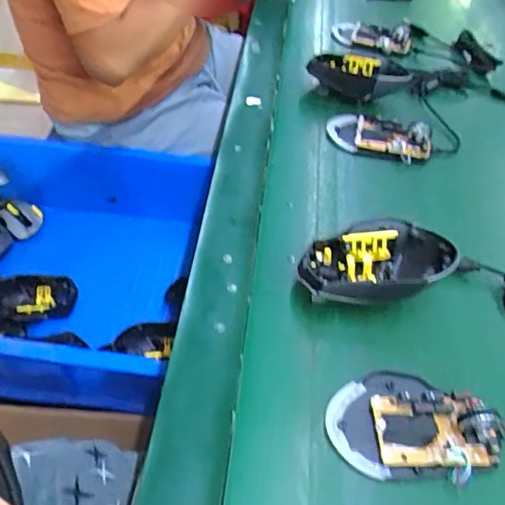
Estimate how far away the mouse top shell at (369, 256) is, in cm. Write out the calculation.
Edges: (298, 280), (455, 247)
Physical size ~ 13.0 cm
Size in the image = sqrt((455 - 298)**2 + (280 - 247)**2) = 160 px
Focal length ~ 510 px
Distance = focal length * physical size / size in the image = 510 * 13.0 / 160 = 41.4 cm
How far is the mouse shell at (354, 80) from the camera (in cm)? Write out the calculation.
Edges: (306, 70), (414, 81)
Physical size ~ 12.9 cm
Size in the image = sqrt((414 - 306)**2 + (81 - 70)**2) = 109 px
Distance = focal length * physical size / size in the image = 510 * 12.9 / 109 = 60.4 cm
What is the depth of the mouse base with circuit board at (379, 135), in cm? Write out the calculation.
Edges: (325, 130), (432, 144)
Physical size ~ 11.5 cm
Size in the image = sqrt((432 - 325)**2 + (144 - 130)**2) = 108 px
Distance = focal length * physical size / size in the image = 510 * 11.5 / 108 = 54.3 cm
